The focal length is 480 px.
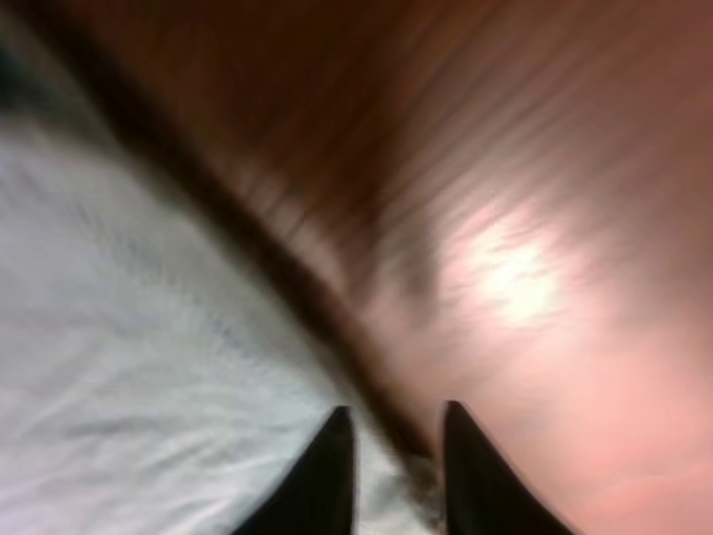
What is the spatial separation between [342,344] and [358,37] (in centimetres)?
6.7

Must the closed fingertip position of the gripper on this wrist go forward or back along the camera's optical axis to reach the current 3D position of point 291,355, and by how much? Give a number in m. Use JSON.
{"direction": "forward", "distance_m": 0.023}

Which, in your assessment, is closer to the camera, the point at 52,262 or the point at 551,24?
the point at 551,24

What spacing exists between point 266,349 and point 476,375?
5.2 cm

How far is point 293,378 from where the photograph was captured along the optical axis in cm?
12.3

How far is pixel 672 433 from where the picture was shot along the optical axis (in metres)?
0.128

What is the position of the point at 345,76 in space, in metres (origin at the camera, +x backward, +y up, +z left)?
(-0.079, 0.031, 0.002)

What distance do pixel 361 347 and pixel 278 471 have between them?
5.9cm

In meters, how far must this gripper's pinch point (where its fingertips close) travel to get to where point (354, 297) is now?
0.031

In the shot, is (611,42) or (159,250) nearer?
(611,42)

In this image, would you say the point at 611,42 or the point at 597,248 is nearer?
the point at 611,42

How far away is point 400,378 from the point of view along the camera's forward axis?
0.395 ft

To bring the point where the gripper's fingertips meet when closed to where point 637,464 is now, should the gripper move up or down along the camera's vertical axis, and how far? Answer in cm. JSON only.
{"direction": "down", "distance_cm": 2.5}

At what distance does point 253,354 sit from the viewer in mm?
118

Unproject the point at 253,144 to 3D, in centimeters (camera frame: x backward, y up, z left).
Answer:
(-8.7, 2.2, 1.8)

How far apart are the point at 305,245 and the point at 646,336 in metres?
0.081

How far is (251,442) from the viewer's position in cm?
13.9

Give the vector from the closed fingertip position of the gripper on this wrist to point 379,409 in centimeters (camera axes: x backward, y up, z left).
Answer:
(-3.3, -0.3, 0.1)

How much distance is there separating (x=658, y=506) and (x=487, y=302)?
0.109 m

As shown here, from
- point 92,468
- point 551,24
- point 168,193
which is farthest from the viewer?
point 92,468

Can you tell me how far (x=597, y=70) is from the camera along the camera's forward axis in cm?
7.5

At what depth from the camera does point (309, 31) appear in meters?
0.075

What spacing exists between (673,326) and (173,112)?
11.4 centimetres

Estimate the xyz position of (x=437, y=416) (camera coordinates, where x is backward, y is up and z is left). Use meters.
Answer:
(-0.128, -0.040, -0.022)

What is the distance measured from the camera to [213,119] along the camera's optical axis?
0.279 feet

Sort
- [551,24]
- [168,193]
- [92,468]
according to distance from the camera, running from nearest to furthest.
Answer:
1. [551,24]
2. [168,193]
3. [92,468]

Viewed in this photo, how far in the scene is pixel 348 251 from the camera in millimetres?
99
